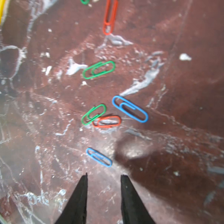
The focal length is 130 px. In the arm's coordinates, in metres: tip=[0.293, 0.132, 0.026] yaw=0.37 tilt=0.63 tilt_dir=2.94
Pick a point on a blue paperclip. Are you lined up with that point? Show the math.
Blue paperclip: pixel (99, 157)
Spot straight below the gripper: (114, 170)
Gap right in the picture ≈ -0.015 m
Gap up in the picture ≈ 0.007 m
Picture right, in the arm's axes = (cos(yaw), sin(yaw)) = (cos(0.37), sin(0.37)) = (0.932, 0.362)
Picture up, in the arm's axes = (-sin(yaw), cos(yaw)) = (-0.362, 0.932)
Move = gap right · picture right + gap up · picture up = -0.015 · (0.932, 0.362) + 0.007 · (-0.362, 0.932) = (-0.017, 0.001) m
New position = tip + move = (0.293, 0.132) + (-0.017, 0.001) = (0.276, 0.133) m
Distance to move = √((-0.017)² + 0.001²) = 0.017 m
Lined up (within 0.02 m)? 0.017 < 0.02, so yes
